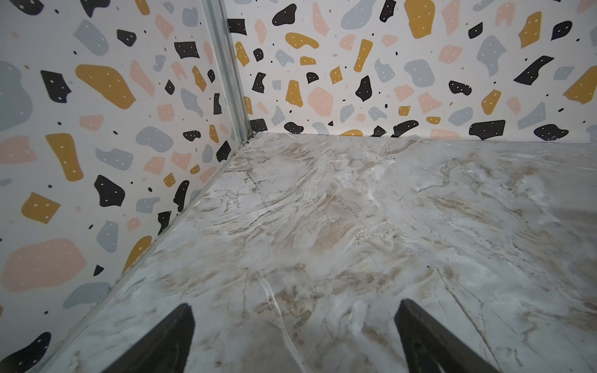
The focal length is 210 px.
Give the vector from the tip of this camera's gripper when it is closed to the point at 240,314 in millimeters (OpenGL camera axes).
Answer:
(-50, -55, -103)

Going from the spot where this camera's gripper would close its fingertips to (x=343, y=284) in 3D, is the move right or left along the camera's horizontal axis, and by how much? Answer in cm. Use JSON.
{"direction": "right", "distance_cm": 4.9}

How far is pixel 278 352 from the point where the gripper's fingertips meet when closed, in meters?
0.105

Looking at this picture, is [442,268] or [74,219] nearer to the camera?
[442,268]

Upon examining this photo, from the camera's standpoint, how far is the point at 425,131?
444 millimetres

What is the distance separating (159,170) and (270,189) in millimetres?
182

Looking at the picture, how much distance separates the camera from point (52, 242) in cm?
22.5

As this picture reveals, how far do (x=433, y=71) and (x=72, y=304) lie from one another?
2.051 feet

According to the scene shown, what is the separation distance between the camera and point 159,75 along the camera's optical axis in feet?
1.068

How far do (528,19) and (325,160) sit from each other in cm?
36.0

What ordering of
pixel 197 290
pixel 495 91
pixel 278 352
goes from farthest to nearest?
pixel 495 91
pixel 197 290
pixel 278 352

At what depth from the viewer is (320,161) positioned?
0.385 meters

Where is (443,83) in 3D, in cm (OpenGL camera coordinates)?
(27.5, 19.2, -38.8)

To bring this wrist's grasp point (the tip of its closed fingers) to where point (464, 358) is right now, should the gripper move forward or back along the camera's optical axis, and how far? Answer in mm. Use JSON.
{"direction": "back", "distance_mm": 32}

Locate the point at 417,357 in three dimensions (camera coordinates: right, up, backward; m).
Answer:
(0.048, -0.060, -0.082)

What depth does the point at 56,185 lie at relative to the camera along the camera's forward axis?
22.6 centimetres

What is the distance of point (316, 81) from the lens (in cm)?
44.0

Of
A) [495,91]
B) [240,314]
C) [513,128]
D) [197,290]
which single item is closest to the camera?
[240,314]

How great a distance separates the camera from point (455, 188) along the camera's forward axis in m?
0.299

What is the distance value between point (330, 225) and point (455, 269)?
0.438 feet

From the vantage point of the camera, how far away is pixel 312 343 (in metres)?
0.174

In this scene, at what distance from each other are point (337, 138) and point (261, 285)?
0.327 metres

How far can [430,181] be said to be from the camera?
315mm

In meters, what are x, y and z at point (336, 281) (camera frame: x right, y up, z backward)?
(0.042, -0.083, -0.212)

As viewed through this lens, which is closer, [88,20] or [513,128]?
[88,20]

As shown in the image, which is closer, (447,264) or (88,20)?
(447,264)

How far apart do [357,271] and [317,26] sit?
1.314 ft
